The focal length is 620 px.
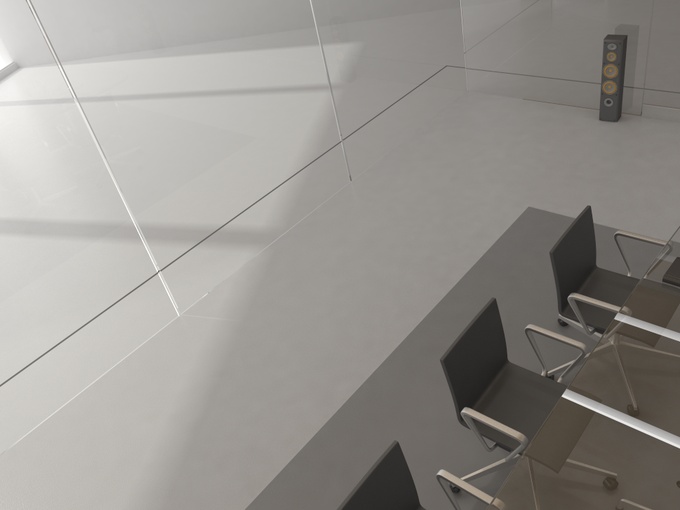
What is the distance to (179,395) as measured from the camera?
12.3ft

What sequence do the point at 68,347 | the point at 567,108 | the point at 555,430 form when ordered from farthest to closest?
the point at 567,108 > the point at 68,347 > the point at 555,430

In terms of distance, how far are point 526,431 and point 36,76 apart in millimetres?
2932

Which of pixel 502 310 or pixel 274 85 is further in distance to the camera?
pixel 274 85

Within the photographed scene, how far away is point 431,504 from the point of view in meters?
2.88

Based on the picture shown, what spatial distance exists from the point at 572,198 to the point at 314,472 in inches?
108

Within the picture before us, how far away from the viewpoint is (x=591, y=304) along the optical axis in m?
2.81

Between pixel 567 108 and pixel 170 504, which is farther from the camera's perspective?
pixel 567 108

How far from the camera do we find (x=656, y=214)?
13.8 feet

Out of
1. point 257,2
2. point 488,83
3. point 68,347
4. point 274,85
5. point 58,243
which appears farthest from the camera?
point 488,83

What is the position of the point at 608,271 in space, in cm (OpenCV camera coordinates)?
(140, 9, 324)

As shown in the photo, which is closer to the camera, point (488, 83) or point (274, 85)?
point (274, 85)

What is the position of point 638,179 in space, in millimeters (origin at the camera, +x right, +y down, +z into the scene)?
(2191, -552, 4547)

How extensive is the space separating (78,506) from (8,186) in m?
1.71

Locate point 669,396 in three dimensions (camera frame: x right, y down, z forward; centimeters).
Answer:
(120, 51, 225)

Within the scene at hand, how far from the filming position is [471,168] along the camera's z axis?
5122mm

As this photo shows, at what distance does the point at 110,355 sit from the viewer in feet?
13.2

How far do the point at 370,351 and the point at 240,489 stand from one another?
1078mm

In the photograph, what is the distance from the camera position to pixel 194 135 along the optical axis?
13.2ft

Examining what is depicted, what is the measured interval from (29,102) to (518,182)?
3.41m

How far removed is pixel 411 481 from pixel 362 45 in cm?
364

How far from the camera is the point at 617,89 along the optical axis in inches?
200

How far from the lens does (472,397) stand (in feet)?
8.92
